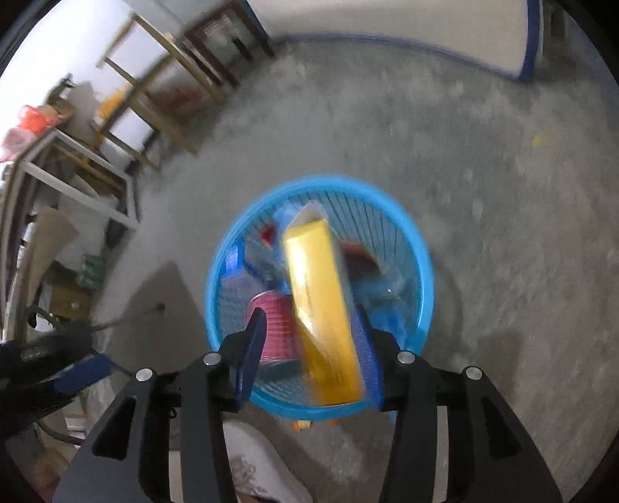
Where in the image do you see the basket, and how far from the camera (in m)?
[423, 271], 0.177 m

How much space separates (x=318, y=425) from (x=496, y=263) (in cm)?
42.6

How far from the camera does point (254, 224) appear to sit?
285 millimetres

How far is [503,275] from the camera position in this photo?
303 millimetres

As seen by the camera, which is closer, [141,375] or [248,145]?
[141,375]

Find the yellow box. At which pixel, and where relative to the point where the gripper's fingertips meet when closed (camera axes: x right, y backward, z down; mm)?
(321, 305), offset (7, 0, -9)

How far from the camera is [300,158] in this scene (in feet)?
1.880

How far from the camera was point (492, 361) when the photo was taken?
26.9 centimetres

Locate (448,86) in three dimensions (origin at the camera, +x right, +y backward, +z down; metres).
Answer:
(0.399, -0.453, -0.474)

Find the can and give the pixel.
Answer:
(272, 321)

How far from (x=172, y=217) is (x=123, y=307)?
45.1 cm

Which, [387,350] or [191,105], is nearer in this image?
[387,350]

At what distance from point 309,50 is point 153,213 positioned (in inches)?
40.11

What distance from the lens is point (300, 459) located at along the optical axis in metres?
0.340

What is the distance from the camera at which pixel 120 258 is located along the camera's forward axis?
2.965 ft

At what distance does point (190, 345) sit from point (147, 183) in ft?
3.066

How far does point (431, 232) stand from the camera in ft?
1.263

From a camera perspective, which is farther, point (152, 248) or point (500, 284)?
point (152, 248)

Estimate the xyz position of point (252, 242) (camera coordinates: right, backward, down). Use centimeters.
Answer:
(-6.5, -27.7, -1.5)

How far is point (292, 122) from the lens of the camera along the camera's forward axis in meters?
0.640
